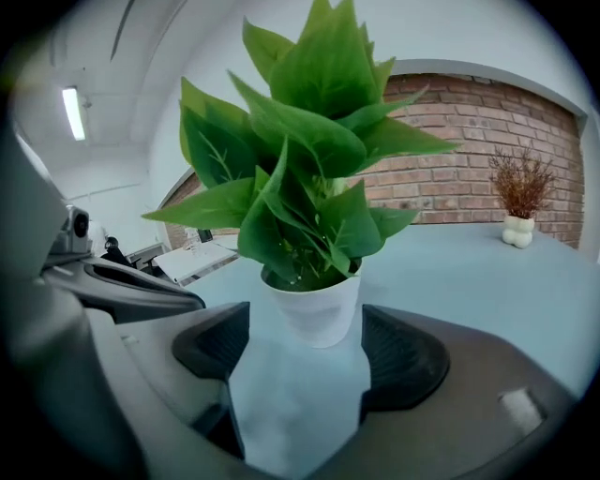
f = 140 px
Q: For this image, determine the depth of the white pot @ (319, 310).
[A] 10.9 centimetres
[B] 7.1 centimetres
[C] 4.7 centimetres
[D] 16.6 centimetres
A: [A]
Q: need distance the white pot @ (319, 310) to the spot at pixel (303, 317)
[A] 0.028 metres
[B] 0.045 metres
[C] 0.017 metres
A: [C]
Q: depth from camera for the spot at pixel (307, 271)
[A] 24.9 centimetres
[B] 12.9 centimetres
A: [B]
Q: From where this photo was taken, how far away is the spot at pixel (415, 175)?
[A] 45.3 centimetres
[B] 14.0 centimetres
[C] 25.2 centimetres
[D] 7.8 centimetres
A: [A]
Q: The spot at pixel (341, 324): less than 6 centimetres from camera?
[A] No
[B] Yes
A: [A]
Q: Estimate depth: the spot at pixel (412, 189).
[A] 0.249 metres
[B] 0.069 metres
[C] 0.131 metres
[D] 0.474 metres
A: [D]
